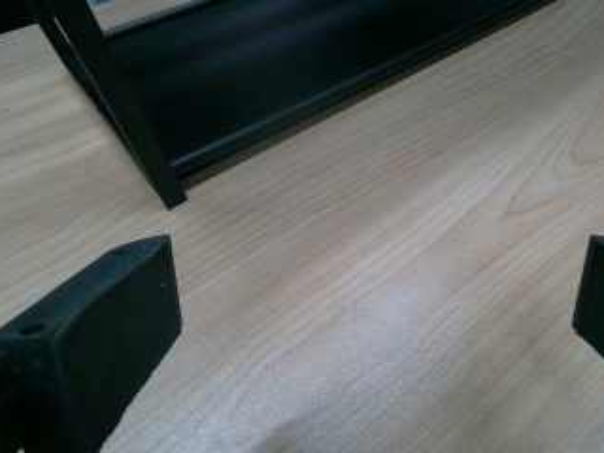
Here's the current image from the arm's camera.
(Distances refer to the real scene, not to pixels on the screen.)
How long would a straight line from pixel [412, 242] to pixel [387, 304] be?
3.1 cm
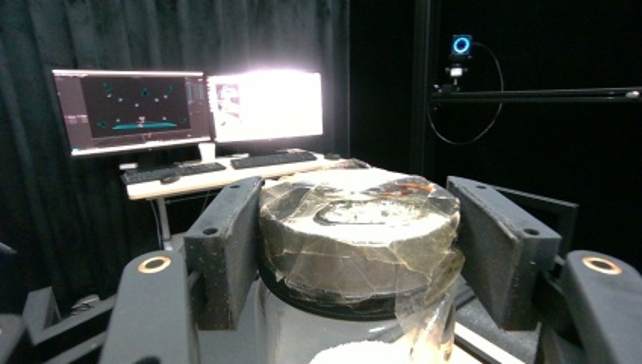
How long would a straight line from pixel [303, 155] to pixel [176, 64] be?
90.7 cm
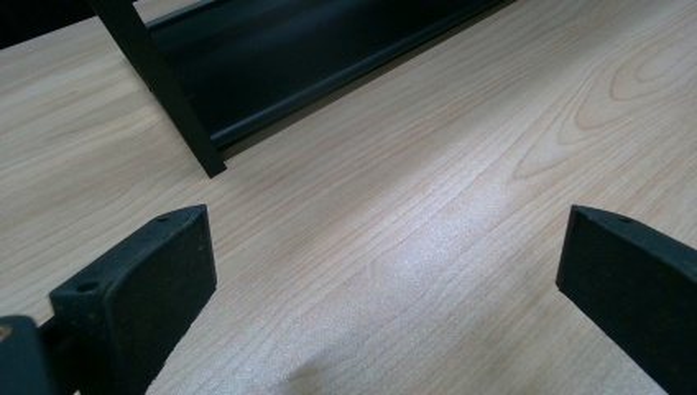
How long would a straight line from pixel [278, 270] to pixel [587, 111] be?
17.2 cm
